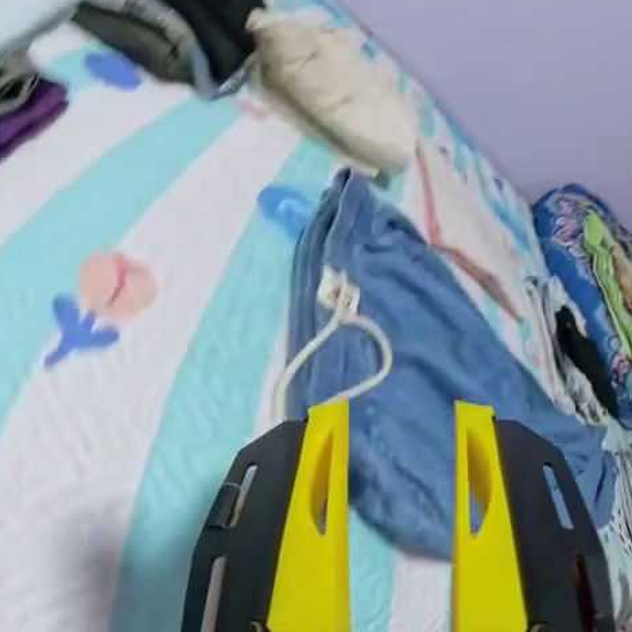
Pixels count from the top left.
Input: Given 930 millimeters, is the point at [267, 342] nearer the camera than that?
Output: yes
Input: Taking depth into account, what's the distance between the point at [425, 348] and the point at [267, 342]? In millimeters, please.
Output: 226 millimeters
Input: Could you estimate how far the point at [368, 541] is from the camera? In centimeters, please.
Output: 31.7 centimeters
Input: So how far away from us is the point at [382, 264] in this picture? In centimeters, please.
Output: 57.0 centimeters
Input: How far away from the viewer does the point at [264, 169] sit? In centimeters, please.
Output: 53.5 centimeters
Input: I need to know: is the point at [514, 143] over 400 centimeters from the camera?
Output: no
